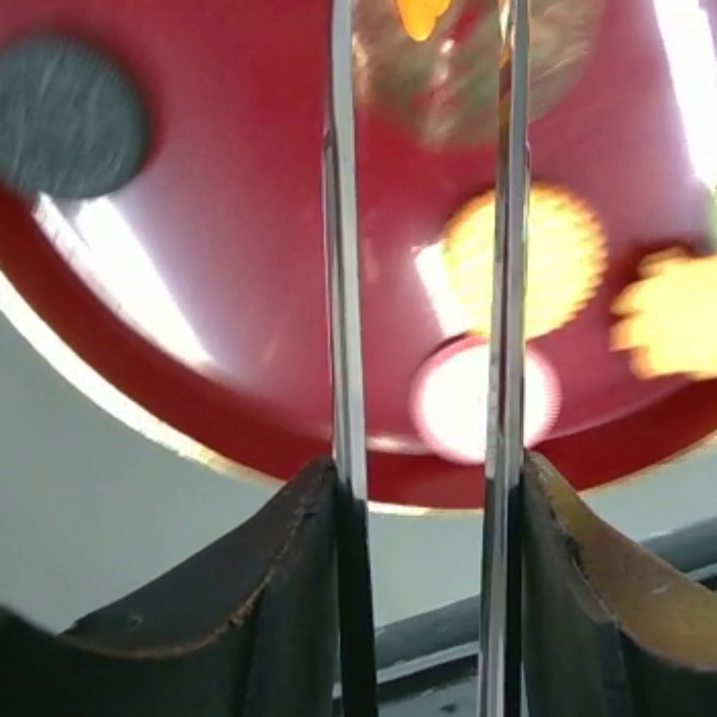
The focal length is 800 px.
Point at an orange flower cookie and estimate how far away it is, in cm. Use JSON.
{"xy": [691, 312], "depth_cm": 24.6}
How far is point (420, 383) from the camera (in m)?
0.265
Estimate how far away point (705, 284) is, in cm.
24.2
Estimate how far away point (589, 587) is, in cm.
8.5
